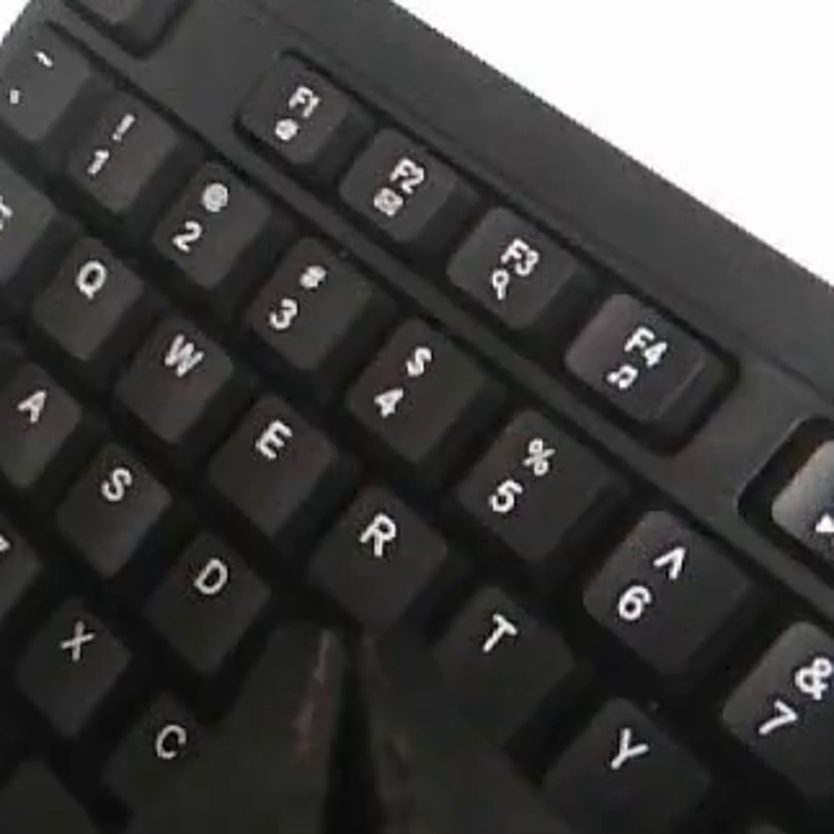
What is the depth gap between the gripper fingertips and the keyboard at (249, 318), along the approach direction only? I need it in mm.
About 64 millimetres.
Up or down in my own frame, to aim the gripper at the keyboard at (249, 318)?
Up.
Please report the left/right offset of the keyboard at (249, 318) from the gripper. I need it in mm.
12 millimetres to the left.
